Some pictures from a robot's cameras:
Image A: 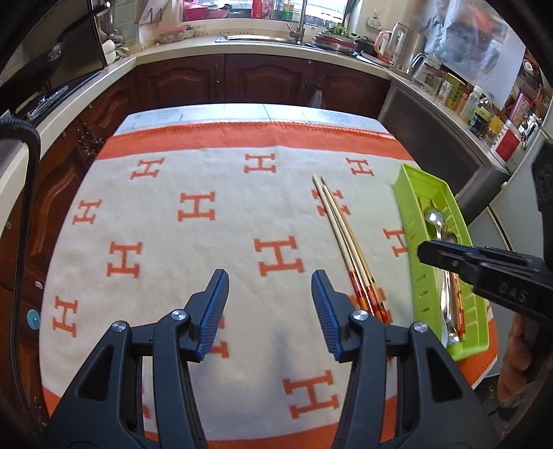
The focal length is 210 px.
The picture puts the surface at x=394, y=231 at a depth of 263 mm.
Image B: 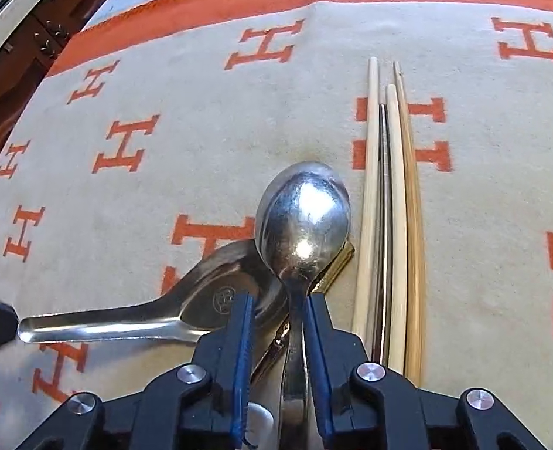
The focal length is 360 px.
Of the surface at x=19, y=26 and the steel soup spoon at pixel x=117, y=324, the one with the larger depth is the surface at x=19, y=26.
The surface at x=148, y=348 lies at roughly 154 mm from the camera.
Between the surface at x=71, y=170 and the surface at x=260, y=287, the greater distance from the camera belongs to the surface at x=71, y=170.
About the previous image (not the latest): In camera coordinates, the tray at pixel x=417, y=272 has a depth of 211 mm.
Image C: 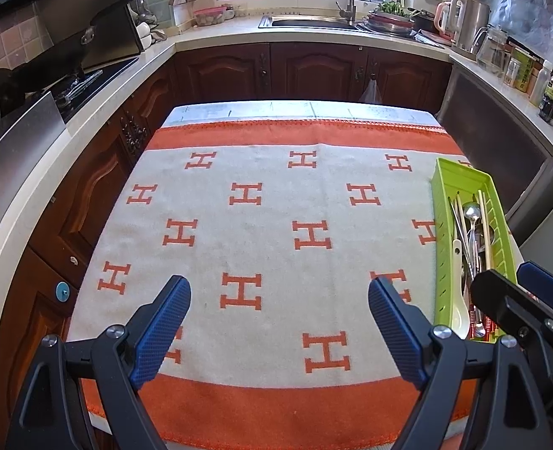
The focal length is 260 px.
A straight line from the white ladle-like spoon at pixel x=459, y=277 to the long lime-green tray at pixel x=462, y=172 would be 211 mm long.
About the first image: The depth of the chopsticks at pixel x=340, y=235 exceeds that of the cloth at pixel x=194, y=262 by 37 mm.
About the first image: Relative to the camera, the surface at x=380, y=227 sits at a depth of 265 mm.
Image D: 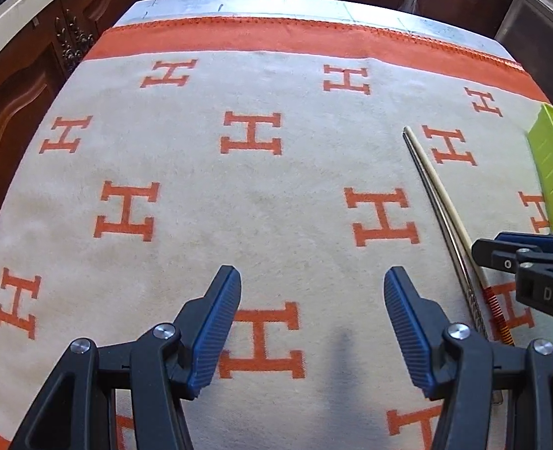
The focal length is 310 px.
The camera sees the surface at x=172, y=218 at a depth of 190 mm.
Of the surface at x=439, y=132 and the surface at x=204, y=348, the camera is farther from the surface at x=439, y=132.
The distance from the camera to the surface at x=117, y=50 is 278 mm.
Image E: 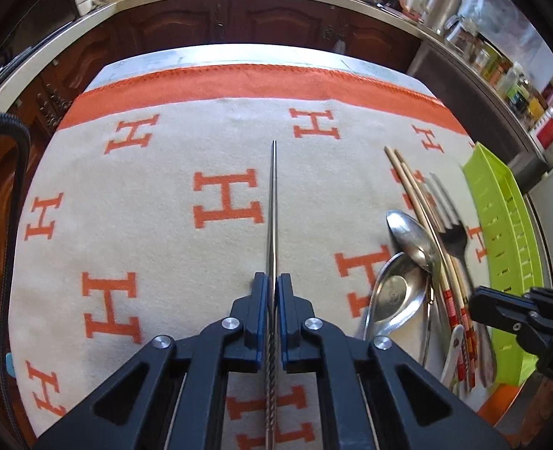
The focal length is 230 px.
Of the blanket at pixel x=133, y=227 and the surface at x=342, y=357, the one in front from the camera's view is the surface at x=342, y=357.
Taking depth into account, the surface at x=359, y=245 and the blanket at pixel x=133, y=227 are 156 mm apart.
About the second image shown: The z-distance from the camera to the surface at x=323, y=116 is 178 mm.
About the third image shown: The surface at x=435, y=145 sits 452 mm from the camera.
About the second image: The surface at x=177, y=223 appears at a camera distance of 179 mm.
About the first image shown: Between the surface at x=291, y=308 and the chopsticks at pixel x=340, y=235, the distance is 106 mm.
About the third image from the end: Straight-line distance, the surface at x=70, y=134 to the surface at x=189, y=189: 276 mm.
